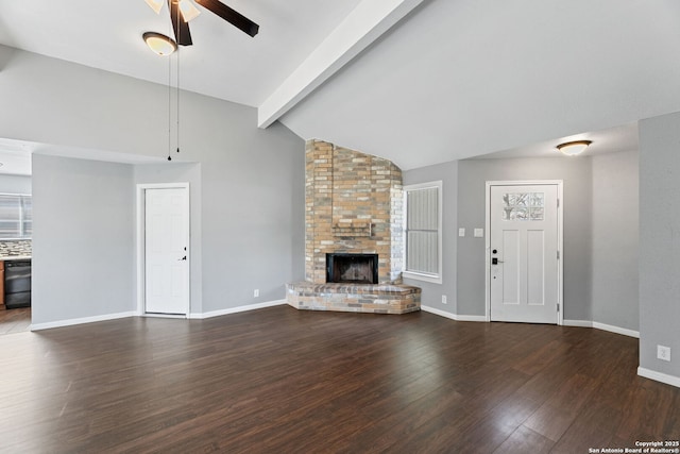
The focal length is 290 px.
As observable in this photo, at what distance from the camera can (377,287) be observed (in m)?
4.74

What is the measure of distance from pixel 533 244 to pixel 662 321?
1698 millimetres

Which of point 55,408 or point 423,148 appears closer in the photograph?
point 55,408

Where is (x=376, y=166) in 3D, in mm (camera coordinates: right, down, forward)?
(642, -1060, 5059)

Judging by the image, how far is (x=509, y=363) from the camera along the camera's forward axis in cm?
294

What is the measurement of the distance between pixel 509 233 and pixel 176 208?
5.10 m

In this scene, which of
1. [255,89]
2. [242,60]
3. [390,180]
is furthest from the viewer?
[390,180]

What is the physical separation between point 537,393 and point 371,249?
3056 mm

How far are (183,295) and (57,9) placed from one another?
3.58 meters

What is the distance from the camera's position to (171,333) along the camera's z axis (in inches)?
150

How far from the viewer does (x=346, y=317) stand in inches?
177

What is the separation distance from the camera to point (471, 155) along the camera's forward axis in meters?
4.08

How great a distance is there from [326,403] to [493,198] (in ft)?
11.8

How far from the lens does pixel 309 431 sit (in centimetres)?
198

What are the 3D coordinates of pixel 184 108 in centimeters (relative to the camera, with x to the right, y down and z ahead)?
(-229, -173, 425)

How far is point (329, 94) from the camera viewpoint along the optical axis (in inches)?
157

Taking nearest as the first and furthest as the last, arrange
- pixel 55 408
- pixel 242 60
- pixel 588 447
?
pixel 588 447 → pixel 55 408 → pixel 242 60

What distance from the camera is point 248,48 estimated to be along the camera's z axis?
10.6ft

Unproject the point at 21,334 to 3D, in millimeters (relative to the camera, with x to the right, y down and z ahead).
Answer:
(-4146, 1398, 3766)

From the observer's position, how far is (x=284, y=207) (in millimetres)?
5234

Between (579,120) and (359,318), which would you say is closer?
(579,120)

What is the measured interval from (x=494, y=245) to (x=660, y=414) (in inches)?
95.9

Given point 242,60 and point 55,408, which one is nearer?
point 55,408
